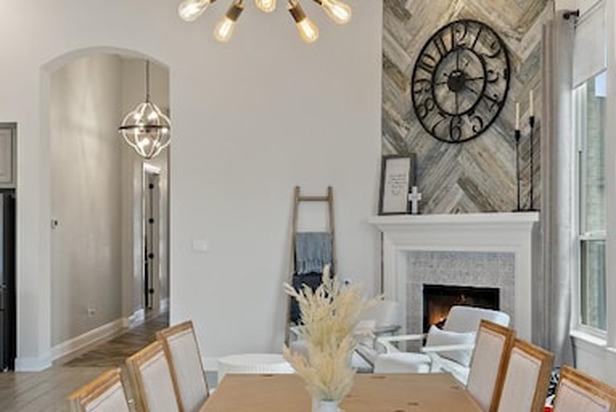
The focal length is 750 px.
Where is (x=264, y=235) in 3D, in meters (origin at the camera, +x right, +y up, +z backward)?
(-0.40, -0.28, -6.89)

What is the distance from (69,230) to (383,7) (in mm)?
4039

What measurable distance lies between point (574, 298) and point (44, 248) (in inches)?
187

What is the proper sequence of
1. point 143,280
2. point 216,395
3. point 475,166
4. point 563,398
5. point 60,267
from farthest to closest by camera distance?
point 143,280, point 60,267, point 475,166, point 216,395, point 563,398

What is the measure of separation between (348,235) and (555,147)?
7.60ft

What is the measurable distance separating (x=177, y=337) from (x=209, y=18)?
15.9 ft

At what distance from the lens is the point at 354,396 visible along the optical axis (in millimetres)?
2490

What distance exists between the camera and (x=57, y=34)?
7.05 metres

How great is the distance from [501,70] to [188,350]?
402cm

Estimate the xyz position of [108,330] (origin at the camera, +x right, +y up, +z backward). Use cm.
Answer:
(-254, -159, -959)

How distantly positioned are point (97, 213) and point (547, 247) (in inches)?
228

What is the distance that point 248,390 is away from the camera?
8.64 feet

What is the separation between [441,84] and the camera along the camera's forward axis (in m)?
6.34

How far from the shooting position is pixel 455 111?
622 cm

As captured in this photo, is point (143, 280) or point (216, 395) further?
point (143, 280)

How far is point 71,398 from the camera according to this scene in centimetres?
146

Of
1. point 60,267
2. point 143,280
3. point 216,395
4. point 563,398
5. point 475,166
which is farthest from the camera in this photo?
point 143,280

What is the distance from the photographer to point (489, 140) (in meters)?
5.97

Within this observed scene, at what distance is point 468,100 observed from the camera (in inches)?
241

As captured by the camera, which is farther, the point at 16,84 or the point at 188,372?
the point at 16,84

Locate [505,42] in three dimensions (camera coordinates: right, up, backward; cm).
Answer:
(155, 128, -585)

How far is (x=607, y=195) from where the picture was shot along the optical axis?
4.55 metres
